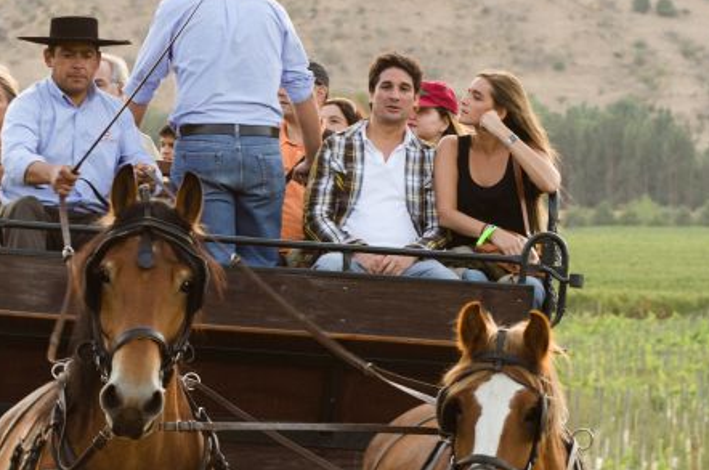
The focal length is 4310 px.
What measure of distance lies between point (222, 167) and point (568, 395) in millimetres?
31210

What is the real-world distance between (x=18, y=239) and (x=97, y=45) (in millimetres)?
1302

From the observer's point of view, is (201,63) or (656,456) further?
(656,456)

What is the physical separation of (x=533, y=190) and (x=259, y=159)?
5.14 feet

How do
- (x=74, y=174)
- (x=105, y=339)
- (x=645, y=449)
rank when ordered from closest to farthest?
(x=105, y=339) → (x=74, y=174) → (x=645, y=449)

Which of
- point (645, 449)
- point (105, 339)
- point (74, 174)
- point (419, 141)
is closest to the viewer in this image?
point (105, 339)

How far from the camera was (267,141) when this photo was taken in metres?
17.4

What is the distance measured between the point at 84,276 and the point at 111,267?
0.81ft

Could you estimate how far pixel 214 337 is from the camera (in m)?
16.5

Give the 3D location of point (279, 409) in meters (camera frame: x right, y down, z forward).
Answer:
(-0.30, 0.70, 17.25)

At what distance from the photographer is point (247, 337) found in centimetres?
1662

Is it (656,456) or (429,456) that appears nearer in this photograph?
(429,456)

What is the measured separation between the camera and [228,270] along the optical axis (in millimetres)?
15846

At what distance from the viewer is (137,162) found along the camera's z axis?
17.7 metres

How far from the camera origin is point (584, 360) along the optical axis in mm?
72221

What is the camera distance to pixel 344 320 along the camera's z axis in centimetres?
1613

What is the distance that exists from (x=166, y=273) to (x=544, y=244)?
140 inches

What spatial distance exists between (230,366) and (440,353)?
0.84 metres

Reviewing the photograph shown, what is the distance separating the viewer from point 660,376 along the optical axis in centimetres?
6361

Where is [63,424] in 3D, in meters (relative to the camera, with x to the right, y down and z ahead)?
(-0.96, 0.62, 14.17)

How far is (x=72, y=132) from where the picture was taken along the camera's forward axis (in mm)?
17917

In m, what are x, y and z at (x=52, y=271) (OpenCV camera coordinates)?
(-1.09, 0.13, 15.49)

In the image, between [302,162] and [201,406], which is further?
[302,162]
